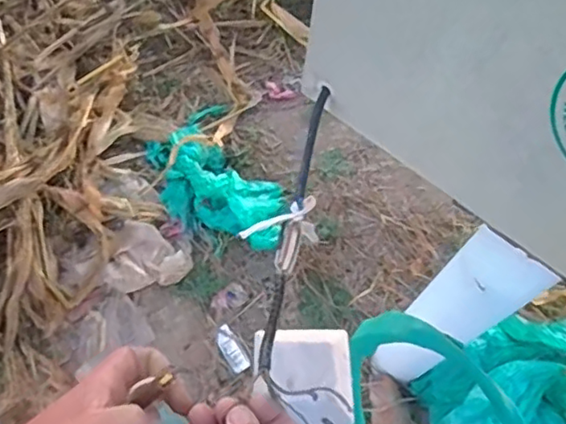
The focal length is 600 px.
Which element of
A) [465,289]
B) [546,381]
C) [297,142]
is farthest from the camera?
[297,142]

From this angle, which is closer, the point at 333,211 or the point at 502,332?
the point at 502,332

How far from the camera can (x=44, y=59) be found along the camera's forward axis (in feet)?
4.497

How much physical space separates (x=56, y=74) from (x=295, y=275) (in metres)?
0.710

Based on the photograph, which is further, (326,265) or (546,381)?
(326,265)

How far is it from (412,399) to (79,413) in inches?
33.04

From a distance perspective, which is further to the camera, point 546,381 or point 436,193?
point 436,193

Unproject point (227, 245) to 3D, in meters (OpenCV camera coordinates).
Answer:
(-0.112, 0.068, 1.222)

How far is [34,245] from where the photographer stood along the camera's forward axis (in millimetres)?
1182

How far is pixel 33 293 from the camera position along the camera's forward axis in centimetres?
119.5

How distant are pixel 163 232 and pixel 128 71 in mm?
396

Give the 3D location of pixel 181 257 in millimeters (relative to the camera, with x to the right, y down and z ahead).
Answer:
(-207, 93, 1229)

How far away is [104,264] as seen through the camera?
123.8cm

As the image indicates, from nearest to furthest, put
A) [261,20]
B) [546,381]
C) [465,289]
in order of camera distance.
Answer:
[465,289]
[546,381]
[261,20]

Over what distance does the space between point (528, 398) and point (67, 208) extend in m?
0.959

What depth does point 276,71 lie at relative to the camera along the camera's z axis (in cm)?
145.2

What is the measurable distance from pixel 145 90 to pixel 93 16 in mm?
221

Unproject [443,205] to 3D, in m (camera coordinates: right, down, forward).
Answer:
(0.333, -0.014, 1.251)

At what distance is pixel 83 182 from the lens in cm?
128.3

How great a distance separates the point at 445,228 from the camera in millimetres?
1234

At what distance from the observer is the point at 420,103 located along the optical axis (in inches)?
20.26

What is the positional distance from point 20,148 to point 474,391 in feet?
3.359

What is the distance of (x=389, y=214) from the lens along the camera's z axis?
4.119 feet
